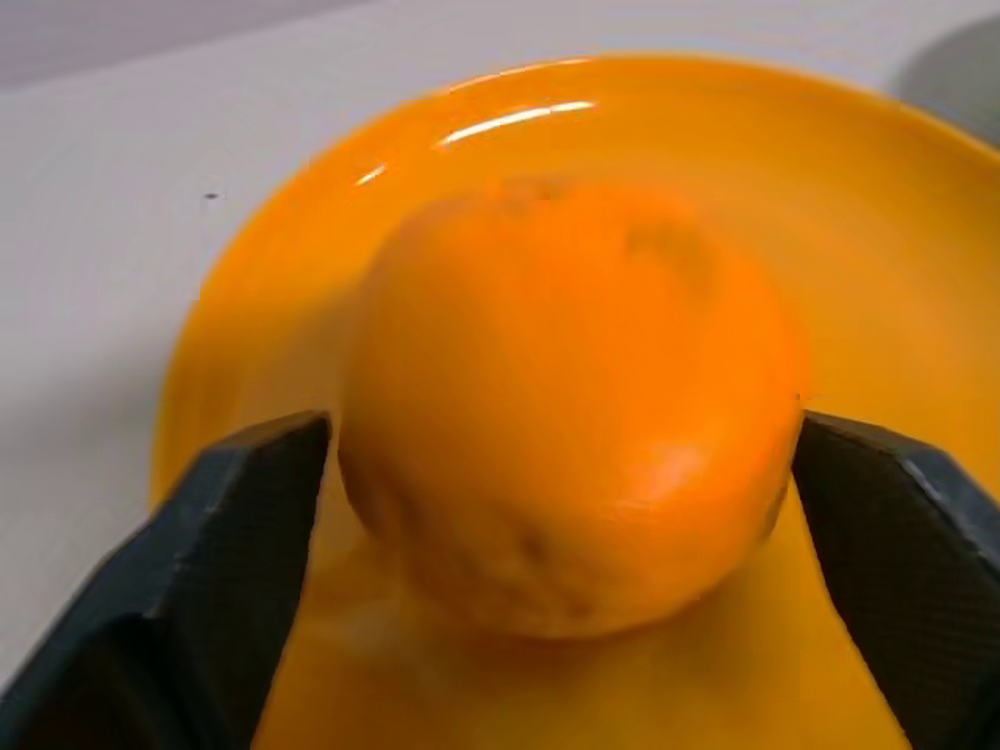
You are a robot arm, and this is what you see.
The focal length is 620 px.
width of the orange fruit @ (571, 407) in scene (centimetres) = 6
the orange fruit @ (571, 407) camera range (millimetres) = 72
